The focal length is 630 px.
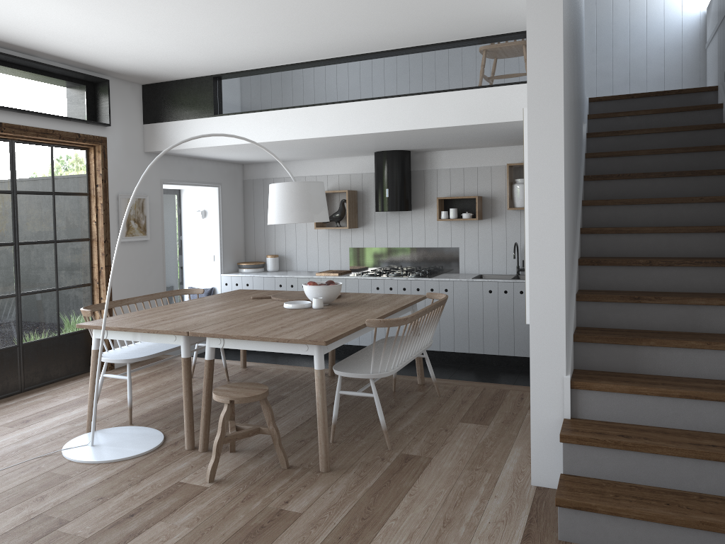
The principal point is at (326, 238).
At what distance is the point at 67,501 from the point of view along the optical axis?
127 inches

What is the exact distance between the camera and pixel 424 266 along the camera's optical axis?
726 cm

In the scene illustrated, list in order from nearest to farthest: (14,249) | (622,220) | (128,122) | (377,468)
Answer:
(377,468), (622,220), (14,249), (128,122)

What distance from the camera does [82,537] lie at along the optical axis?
286 centimetres

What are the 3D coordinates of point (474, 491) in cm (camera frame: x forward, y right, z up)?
(323, 77, -130)

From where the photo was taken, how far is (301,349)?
11.8 ft

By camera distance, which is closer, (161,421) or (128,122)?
(161,421)

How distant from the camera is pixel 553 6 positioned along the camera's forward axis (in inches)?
124

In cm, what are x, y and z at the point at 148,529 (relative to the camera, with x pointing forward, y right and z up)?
(291, -83, -136)

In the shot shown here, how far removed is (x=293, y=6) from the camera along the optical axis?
13.7 ft

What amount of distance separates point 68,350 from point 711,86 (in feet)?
19.9

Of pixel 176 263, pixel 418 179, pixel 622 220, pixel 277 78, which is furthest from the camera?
pixel 176 263

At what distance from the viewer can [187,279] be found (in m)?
7.99

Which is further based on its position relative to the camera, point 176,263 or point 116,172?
point 176,263

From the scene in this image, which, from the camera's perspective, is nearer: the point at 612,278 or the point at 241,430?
the point at 241,430

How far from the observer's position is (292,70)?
5.83 metres

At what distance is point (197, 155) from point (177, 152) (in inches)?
14.6

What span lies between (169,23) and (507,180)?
12.4 ft

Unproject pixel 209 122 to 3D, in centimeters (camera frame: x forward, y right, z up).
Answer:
(615, -115, 114)

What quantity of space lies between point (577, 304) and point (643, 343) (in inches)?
18.5

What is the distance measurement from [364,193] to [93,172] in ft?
10.2

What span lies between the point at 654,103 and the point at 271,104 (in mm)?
3403

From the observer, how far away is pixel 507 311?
6.33 m
